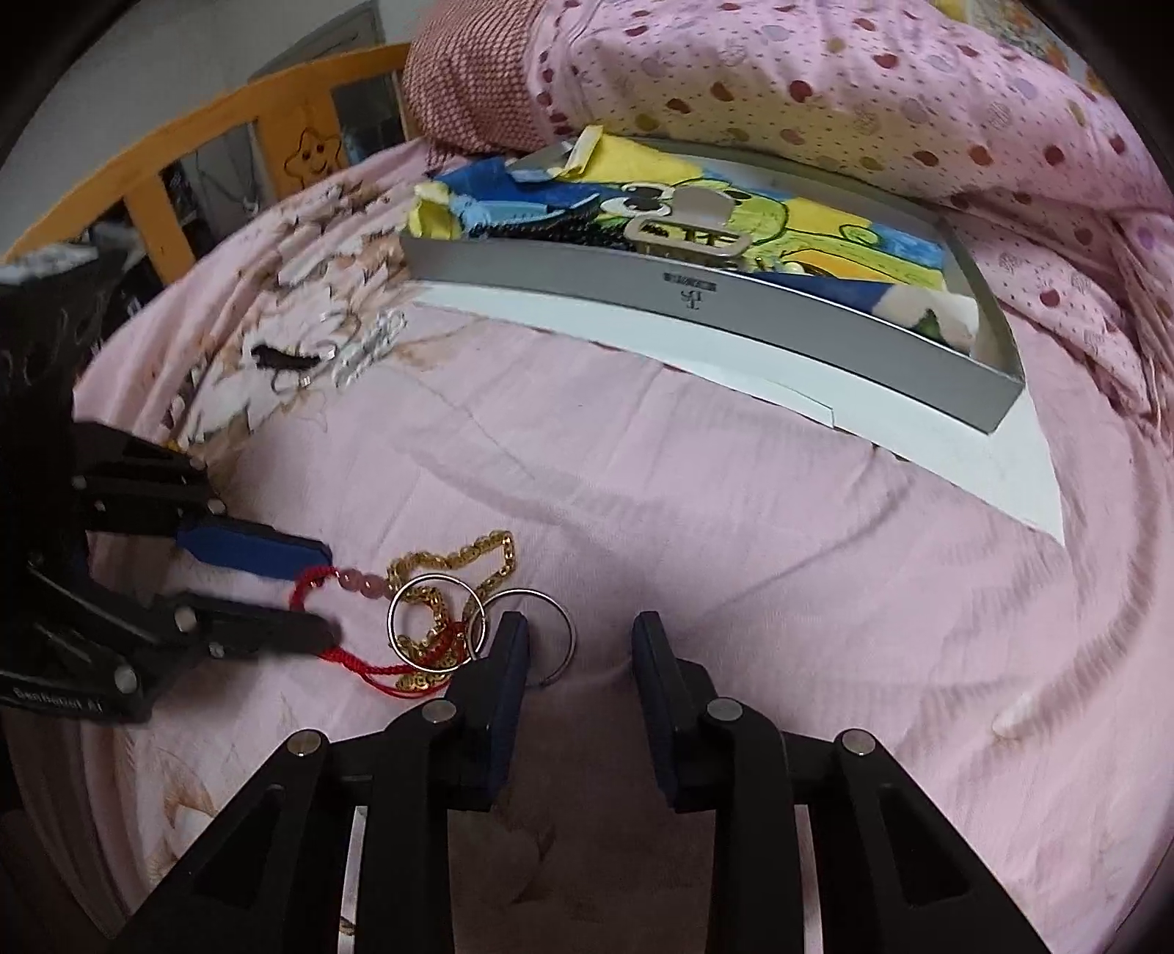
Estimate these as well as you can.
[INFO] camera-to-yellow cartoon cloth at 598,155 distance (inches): 12.3
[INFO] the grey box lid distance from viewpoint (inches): 10.1
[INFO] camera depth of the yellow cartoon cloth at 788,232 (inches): 9.7
